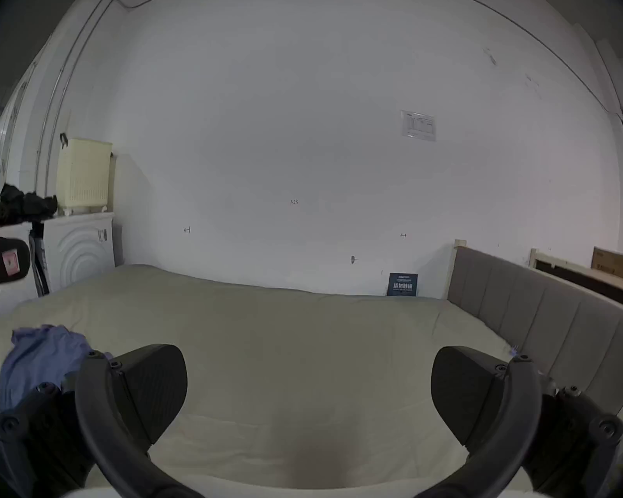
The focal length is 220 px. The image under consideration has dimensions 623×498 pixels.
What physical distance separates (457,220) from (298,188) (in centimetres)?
95.4

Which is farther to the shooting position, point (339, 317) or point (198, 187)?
point (198, 187)

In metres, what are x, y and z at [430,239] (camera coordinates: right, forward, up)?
(0.685, 1.152, 0.050)

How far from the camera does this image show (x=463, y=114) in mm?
1003

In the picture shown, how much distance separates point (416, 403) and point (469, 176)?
4.151ft

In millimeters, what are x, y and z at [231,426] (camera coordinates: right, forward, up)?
(-162, 337, -364)

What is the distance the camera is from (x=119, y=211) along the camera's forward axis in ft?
3.879

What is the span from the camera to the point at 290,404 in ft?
1.398

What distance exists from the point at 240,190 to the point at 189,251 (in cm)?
49.0

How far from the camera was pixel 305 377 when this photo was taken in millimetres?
523

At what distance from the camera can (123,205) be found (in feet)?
3.852

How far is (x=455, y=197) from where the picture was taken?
1104 mm

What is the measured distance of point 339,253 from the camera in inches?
46.45

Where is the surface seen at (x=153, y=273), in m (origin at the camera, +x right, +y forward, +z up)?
(-0.935, 1.090, -0.152)

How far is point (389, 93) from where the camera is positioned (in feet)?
3.304

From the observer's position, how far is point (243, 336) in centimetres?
67.9

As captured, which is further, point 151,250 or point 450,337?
point 151,250

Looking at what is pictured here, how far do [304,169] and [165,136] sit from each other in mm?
938

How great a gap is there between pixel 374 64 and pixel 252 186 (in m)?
1.034

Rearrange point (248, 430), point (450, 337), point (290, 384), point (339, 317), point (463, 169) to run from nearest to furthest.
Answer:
point (248, 430) → point (290, 384) → point (450, 337) → point (339, 317) → point (463, 169)

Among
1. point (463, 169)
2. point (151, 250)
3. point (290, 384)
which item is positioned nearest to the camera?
point (290, 384)

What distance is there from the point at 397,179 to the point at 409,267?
499mm

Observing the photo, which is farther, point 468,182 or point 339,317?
point 468,182
